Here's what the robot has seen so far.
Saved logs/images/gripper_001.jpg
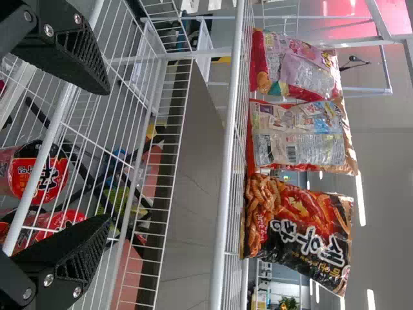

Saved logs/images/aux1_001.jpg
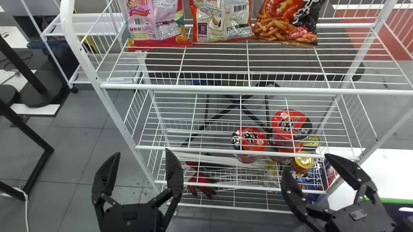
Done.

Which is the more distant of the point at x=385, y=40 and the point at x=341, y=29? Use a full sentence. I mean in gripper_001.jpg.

Comparing how far the point at x=385, y=40 and the point at x=341, y=29 are from the camera, the farther is the point at x=341, y=29.

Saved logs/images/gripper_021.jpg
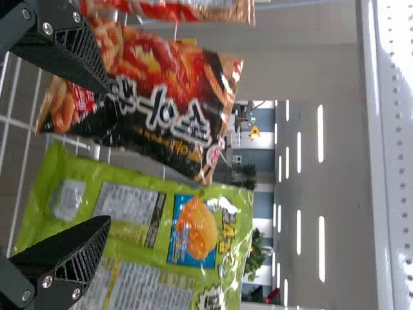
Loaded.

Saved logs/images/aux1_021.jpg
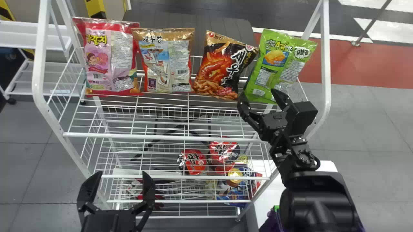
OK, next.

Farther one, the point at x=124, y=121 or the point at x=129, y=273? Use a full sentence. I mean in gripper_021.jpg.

Looking at the point at x=124, y=121 and the point at x=129, y=273, the one further back is the point at x=124, y=121.

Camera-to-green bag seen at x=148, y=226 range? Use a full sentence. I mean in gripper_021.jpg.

The green bag seen at x=148, y=226 has a depth from the camera of 9.7 inches.

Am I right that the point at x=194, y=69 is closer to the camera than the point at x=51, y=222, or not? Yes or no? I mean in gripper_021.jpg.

No

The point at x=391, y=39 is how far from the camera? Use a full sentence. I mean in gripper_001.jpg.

The distance from the camera to the point at x=391, y=39 is 23.2 inches.

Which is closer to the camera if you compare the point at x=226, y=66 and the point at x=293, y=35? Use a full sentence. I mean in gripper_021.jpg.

The point at x=226, y=66 and the point at x=293, y=35 differ in depth, and the closer of them is the point at x=226, y=66.

